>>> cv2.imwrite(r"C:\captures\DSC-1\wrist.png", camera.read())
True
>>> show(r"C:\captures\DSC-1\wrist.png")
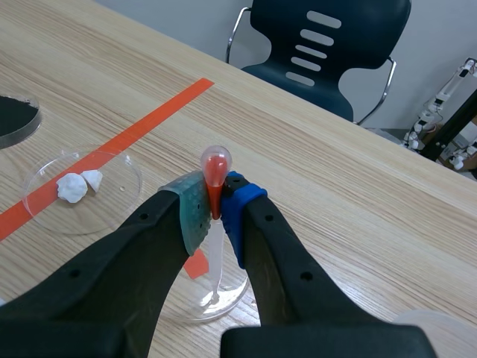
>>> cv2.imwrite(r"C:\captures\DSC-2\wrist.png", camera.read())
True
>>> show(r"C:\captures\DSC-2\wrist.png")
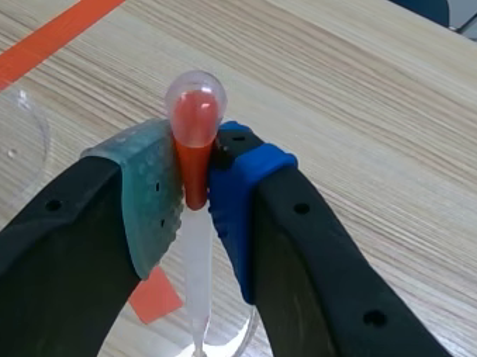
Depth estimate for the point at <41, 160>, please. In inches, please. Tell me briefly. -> Depth: 10.4 inches.
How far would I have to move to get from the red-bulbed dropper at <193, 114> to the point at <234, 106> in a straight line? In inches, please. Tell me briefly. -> Close to 8.4 inches.
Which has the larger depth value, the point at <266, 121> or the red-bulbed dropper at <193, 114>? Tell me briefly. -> The point at <266, 121>, by depth.
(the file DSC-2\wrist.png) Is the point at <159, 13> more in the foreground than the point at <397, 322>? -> no
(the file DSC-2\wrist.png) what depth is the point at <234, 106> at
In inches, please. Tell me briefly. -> 12.3 inches from the camera.
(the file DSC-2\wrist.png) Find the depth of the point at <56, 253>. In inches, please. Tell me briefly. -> I'd say 3.2 inches.
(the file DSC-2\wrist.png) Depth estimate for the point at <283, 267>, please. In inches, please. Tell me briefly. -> I'd say 3.3 inches.
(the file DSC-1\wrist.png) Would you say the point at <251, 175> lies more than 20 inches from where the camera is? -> no
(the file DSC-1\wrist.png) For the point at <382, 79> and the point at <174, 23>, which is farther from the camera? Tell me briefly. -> It's the point at <382, 79>.
